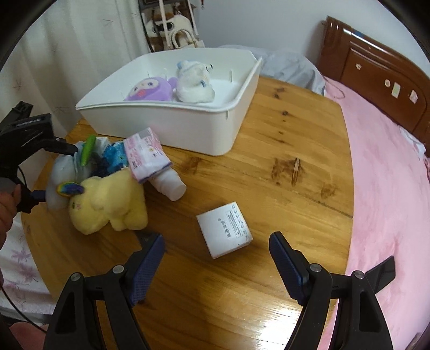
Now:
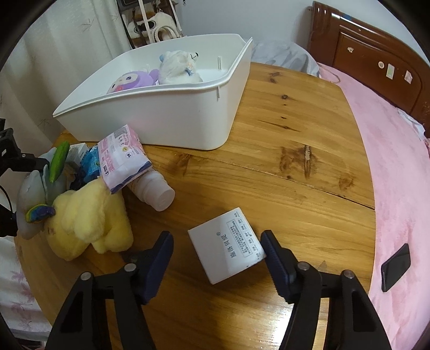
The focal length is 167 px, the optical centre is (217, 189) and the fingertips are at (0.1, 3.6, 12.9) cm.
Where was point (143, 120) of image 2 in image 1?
[163, 126]
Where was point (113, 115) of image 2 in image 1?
[137, 118]
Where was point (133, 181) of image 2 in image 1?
[154, 175]
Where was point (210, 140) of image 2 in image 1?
[217, 149]
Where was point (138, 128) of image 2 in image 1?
[158, 131]
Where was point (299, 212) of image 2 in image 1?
[283, 212]
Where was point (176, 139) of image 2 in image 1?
[189, 145]
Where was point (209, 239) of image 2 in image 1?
[211, 223]
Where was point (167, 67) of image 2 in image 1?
[185, 78]
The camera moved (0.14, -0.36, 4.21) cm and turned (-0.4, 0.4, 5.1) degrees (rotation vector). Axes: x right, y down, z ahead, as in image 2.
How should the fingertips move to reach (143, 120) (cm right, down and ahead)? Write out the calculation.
Same point in image 1: (163, 126)
Lens distortion: too large to triangulate
Depth: about 14.6 cm
Right of the camera: about -7.5 cm
Down from the camera: about -7.0 cm
From the fingertips = (right, down, depth) - fingertips = (-7.5, -7.0, 14.6) - (0.1, 3.6, 12.9) = (-7.6, -10.6, 1.7) cm
Between the fingers? no
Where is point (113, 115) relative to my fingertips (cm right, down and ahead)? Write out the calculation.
Same point in image 1: (137, 118)
Lens distortion: too large to triangulate
Depth: about 14.4 cm
Right of the camera: about -11.6 cm
Down from the camera: about -8.2 cm
From the fingertips = (right, down, depth) - fingertips = (-11.6, -8.2, 14.4) - (0.1, 3.6, 12.9) = (-11.7, -11.8, 1.5) cm
Between the fingers? no
